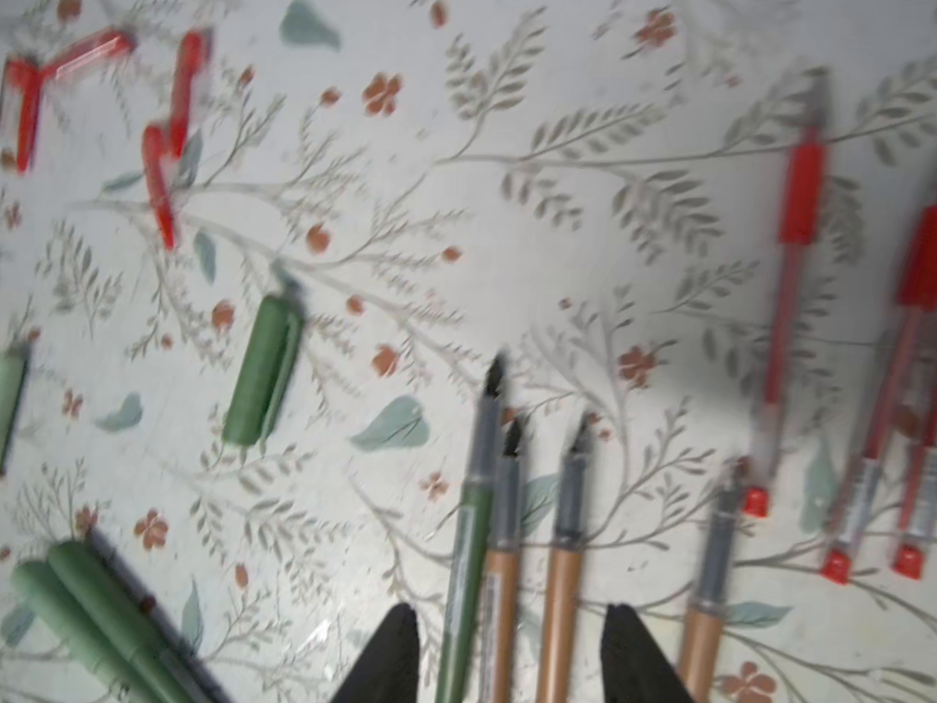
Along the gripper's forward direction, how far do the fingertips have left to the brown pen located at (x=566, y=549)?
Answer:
6.3 centimetres
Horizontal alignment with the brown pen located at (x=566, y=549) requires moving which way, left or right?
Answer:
right
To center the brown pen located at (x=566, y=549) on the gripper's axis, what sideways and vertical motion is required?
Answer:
right 1.6 centimetres, down 4.6 centimetres
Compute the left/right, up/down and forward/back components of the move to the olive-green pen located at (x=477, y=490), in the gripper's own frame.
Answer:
left 1.5 centimetres, down 3.4 centimetres, forward 7.7 centimetres
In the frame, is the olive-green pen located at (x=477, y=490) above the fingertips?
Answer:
yes
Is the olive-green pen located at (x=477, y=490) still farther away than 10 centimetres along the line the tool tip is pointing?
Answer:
no
